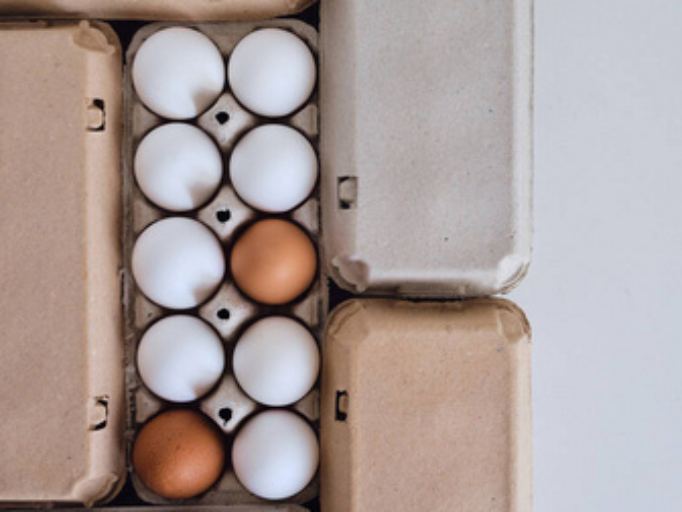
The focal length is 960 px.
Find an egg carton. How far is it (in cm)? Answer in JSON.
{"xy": [228, 230], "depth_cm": 47.2}
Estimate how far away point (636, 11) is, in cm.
51.5
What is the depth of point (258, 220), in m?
0.477
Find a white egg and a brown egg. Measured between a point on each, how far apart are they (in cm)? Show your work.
White egg: at (177, 263), depth ~ 45.2 cm
Brown egg: at (179, 454), depth ~ 45.5 cm
Gap in the image plane ~ 9.1 cm
Depth gap = 45.5 - 45.2 = 0.3 cm
Total distance = sqrt(gap in the image plane**2 + depth gap**2) = sqrt(9.1**2 + 0.3**2) = 9.1 cm
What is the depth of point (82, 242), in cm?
44.8
